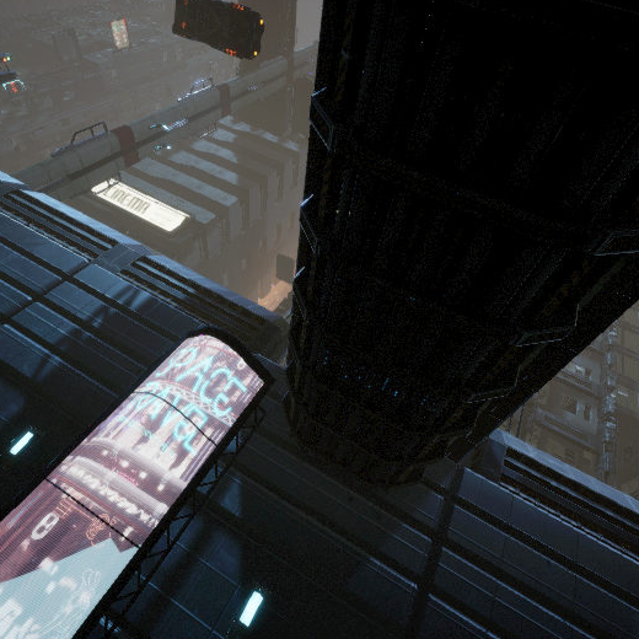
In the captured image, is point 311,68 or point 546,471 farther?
point 311,68

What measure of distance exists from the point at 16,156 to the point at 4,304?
1714 inches

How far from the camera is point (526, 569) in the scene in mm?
8295

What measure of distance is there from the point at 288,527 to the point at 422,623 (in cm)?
303

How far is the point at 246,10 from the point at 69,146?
1143 centimetres

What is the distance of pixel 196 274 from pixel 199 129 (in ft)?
60.9

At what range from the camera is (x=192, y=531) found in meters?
8.23

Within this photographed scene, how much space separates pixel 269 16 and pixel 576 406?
38952mm

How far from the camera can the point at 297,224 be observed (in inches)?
1917

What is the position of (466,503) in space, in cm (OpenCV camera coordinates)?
(335, 417, 903)

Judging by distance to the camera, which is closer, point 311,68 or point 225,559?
point 225,559

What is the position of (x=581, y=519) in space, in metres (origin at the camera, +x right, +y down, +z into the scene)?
(6.51, 4.93, 9.78)

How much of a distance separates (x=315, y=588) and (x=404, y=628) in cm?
179

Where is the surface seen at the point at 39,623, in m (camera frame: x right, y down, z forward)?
(-4.75, 5.16, 6.95)

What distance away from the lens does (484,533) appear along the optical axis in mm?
8627

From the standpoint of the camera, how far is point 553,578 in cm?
825

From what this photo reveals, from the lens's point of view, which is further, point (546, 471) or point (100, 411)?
point (546, 471)

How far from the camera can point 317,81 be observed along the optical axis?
17.3 feet

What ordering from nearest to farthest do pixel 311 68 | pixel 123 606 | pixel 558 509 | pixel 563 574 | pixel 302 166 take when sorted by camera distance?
1. pixel 123 606
2. pixel 563 574
3. pixel 558 509
4. pixel 311 68
5. pixel 302 166

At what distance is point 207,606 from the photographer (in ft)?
24.6

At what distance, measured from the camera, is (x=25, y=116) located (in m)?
43.2

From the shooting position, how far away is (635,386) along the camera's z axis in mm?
27724

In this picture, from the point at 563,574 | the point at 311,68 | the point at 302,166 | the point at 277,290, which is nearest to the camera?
the point at 563,574
